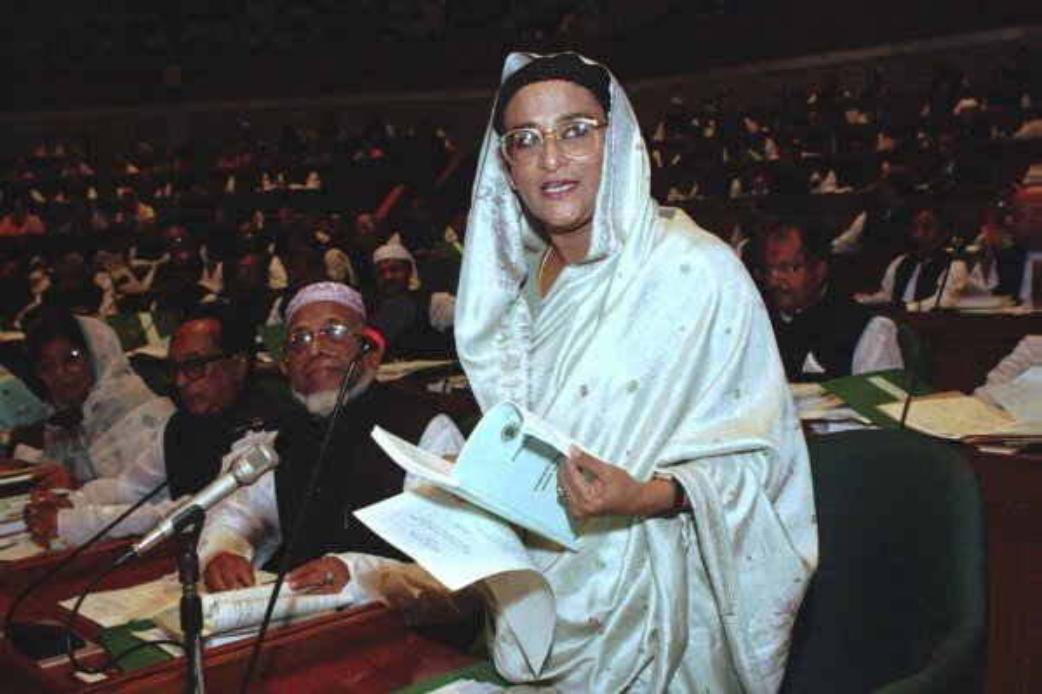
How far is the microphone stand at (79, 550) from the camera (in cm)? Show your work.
Endpoints: (164, 479), (66, 653)
Real size ≈ 29.8 cm
Apparent size = √((164 - 66)² + (653 - 479)²) = 200 px
Focal length ≈ 1040 px
Distance = focal length · real size / apparent size = 1040 · 29.8 / 200 = 155.0 cm
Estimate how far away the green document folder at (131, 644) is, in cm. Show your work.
Endpoints: (99, 642), (156, 627)
Real size ≈ 8.7 cm
Apparent size = √((156 - 99)² + (642 - 627)²) = 59 px
Distance = focal length · real size / apparent size = 1040 · 8.7 / 59 = 153.4 cm
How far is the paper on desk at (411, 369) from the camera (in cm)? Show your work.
Endpoints: (376, 373), (454, 364)
Real size ≈ 28.4 cm
Apparent size = √((454 - 376)² + (373 - 364)²) = 79 px
Distance = focal length · real size / apparent size = 1040 · 28.4 / 79 = 373.9 cm
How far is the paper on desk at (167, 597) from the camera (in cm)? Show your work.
Endpoints: (80, 616), (261, 572)
Real size ≈ 32.0 cm
Apparent size = √((261 - 80)² + (616 - 572)²) = 186 px
Distance = focal length · real size / apparent size = 1040 · 32.0 / 186 = 178.9 cm
